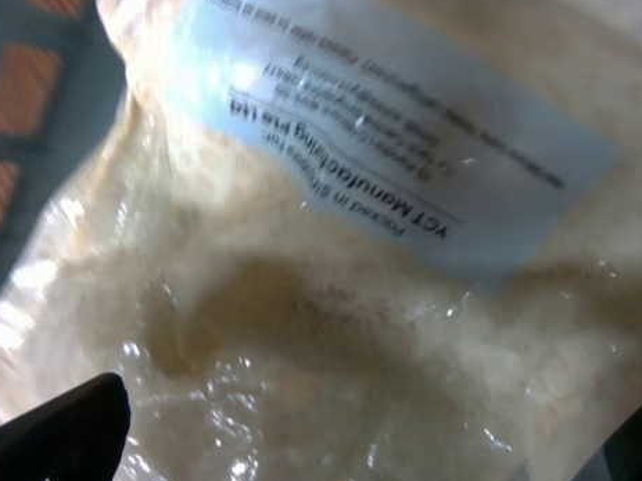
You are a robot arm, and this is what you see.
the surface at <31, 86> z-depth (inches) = 5.0
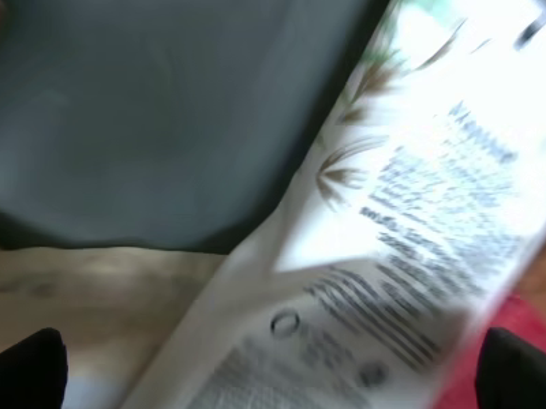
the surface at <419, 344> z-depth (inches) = 3.9
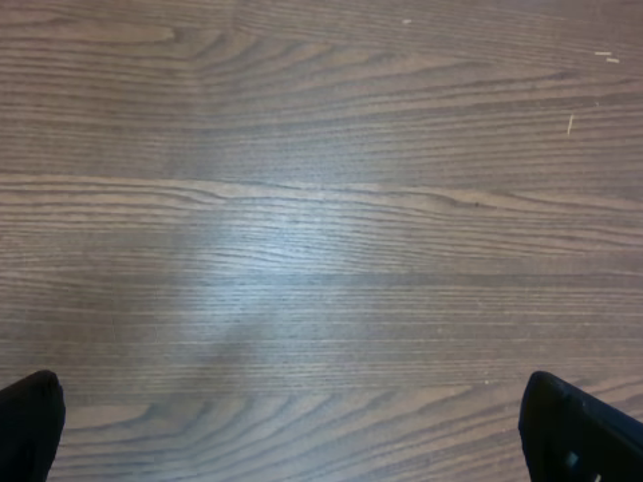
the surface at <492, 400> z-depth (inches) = 14.5
